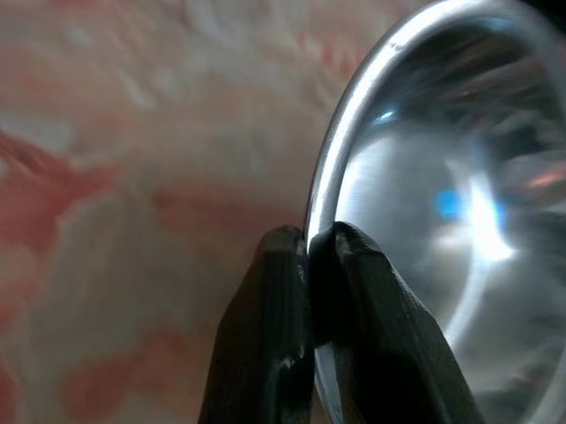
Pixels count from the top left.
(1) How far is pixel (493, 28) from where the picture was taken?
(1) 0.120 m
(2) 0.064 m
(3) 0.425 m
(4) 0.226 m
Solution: (1) 0.120 m
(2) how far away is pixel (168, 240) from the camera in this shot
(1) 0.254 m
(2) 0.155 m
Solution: (2) 0.155 m
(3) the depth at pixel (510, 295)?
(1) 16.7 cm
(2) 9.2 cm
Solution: (1) 16.7 cm
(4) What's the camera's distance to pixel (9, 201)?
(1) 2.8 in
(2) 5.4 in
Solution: (2) 5.4 in
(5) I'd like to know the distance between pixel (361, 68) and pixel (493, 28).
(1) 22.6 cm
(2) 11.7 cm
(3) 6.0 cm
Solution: (3) 6.0 cm
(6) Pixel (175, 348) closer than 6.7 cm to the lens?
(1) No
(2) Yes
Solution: (1) No
